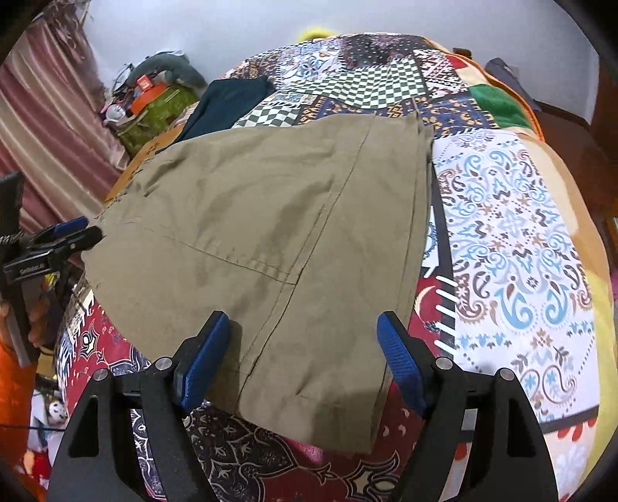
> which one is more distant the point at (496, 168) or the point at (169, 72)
The point at (169, 72).
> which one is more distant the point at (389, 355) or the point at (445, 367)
The point at (389, 355).
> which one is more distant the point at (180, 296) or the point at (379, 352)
The point at (180, 296).
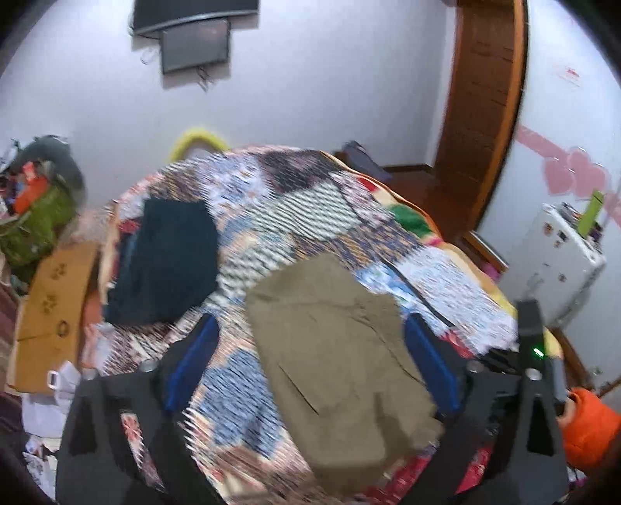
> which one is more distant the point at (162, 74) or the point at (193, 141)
The point at (193, 141).
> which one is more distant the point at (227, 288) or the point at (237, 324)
The point at (227, 288).
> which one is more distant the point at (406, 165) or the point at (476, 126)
The point at (406, 165).
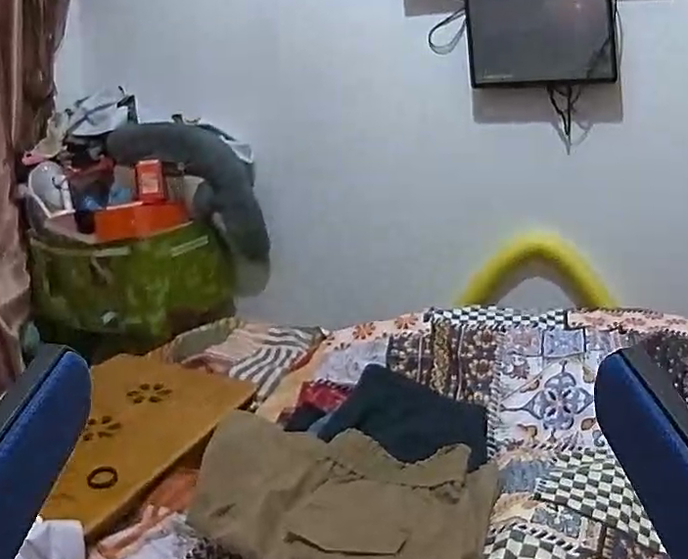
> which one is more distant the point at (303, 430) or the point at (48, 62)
The point at (48, 62).
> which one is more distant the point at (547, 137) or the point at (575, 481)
The point at (547, 137).
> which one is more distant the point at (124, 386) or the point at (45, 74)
The point at (45, 74).
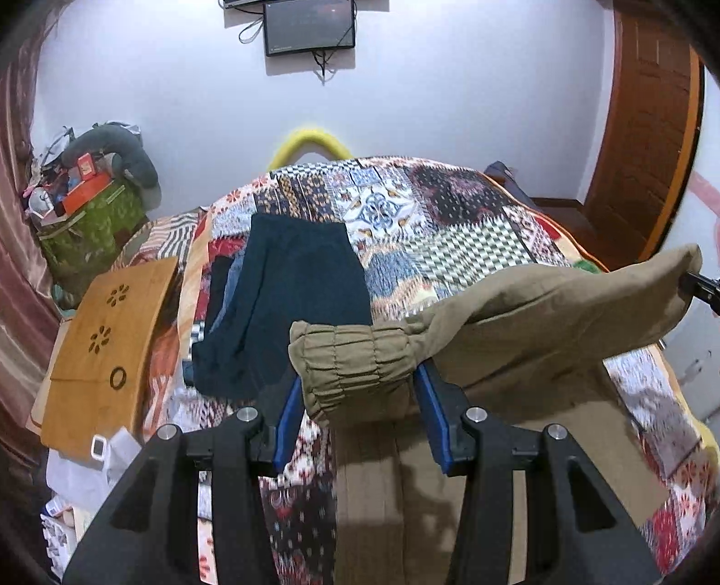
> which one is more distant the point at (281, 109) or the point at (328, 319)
The point at (281, 109).
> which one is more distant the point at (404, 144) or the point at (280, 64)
The point at (404, 144).
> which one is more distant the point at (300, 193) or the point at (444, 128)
The point at (444, 128).
